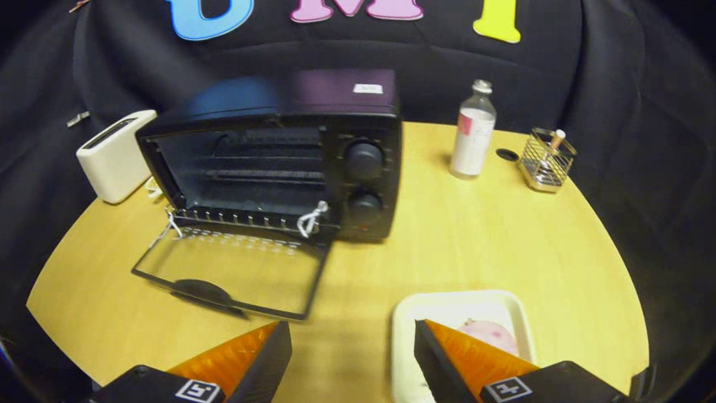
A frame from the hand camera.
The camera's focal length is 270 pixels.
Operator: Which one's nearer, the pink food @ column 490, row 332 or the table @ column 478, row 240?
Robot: The pink food sits closer.
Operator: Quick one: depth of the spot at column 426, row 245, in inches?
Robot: The spot at column 426, row 245 sits about 14.3 in away.
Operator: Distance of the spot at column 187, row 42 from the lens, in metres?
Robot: Roughly 0.602 m.
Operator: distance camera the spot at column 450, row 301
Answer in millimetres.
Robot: I'd estimate 284 mm.
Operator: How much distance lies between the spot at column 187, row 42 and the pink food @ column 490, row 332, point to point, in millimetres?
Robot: They're about 1100 mm apart.
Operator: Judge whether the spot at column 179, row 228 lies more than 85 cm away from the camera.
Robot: No
